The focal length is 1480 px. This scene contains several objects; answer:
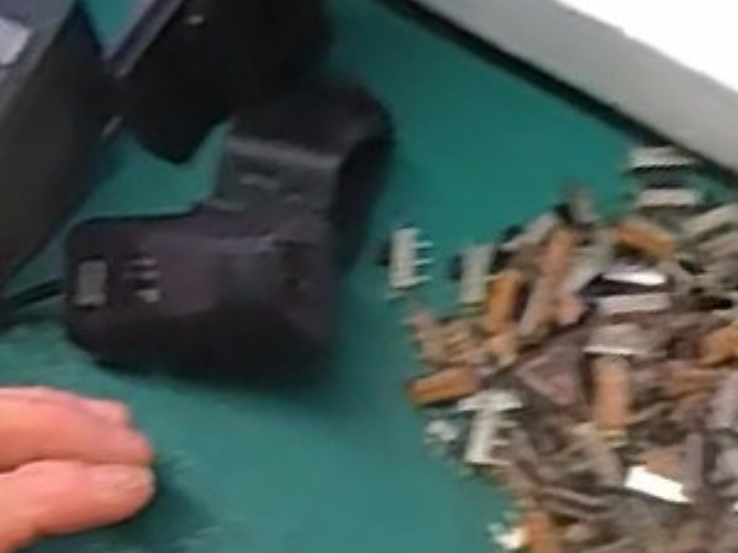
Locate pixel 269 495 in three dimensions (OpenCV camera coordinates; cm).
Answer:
(-2.5, 5.4, 36.5)

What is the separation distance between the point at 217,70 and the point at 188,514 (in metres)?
0.116

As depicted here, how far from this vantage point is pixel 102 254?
352 millimetres

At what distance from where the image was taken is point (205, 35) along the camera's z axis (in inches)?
15.29

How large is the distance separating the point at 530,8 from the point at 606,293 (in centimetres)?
7.5

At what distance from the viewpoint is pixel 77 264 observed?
14.08 inches

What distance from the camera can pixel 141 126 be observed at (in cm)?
39.8

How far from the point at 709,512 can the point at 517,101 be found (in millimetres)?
129

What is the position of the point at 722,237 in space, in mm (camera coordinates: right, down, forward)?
(92, -10, 382)

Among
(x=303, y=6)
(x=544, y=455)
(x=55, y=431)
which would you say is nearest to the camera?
(x=55, y=431)

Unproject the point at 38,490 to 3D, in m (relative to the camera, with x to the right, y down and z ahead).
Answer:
(-0.064, 0.042, 0.288)

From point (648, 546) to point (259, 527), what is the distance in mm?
95

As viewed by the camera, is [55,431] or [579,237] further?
[579,237]

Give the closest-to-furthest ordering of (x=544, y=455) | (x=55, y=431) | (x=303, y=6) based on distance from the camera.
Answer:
(x=55, y=431) < (x=544, y=455) < (x=303, y=6)

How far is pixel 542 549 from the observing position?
34.9 centimetres

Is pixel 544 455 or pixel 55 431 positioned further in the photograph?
pixel 544 455

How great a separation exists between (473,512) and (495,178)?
0.304 ft

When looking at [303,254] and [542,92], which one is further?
[542,92]

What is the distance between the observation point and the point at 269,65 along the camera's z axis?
39.4 cm

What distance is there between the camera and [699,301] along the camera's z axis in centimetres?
36.4

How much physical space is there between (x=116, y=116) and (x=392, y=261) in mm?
82

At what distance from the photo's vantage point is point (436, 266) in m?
0.387

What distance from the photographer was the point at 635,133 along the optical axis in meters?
0.397
